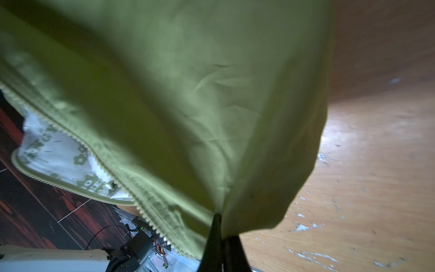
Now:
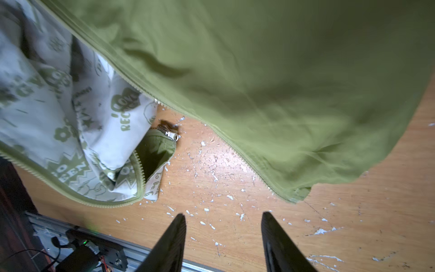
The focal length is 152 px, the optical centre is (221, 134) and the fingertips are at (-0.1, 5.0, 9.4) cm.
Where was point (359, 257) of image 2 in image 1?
[356, 259]
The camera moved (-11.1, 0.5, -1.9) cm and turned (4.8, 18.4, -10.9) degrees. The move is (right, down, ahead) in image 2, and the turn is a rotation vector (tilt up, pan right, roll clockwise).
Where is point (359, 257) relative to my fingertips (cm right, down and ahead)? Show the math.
In image 1: (356, 259)
Lens distortion: small
Without the rotation = (356, 259) rotated by (-4.8, -18.4, 10.9) degrees = (270, 274)
Parallax in x = 270 - 359 = -89 px
Pixels from centre = 270 - 221 = 49 px
Depth = (focal length × move right - pixels from centre × move ahead) / parallax = (152 × (-11.1) - 49 × (-1.9)) / (-89) = (-1687.2 - (-93.1)) / (-89) = -1594.1 / (-89) = 17.9 cm
Right of the camera ≈ 16.2 cm
Down from the camera ≈ 13.6 cm
From the fingertips = (right, down, depth) - fingertips = (16.2, 13.6, 17.9) - (-0.1, 5.0, 9.4) = (16.3, 8.6, 8.5) cm
Would the fingertips close on that exact spot? no
